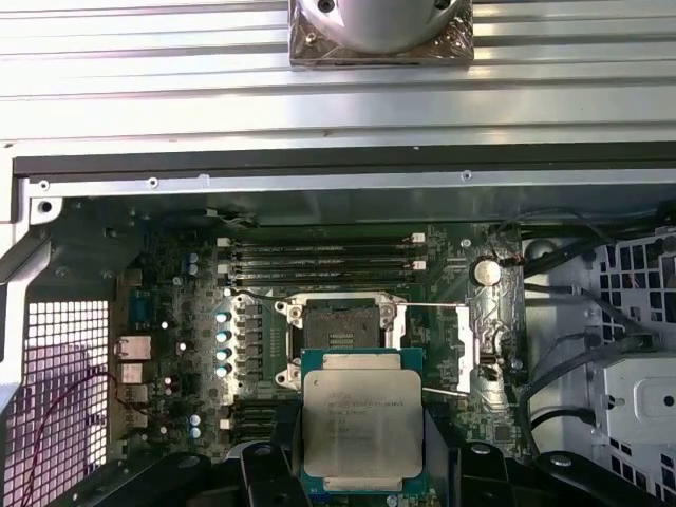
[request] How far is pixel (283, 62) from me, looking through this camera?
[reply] approx. 36.3 cm
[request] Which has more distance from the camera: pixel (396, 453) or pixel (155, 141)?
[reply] pixel (155, 141)
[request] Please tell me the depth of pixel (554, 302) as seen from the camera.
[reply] approx. 33.7 cm
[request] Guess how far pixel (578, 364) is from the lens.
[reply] approx. 26.0 cm
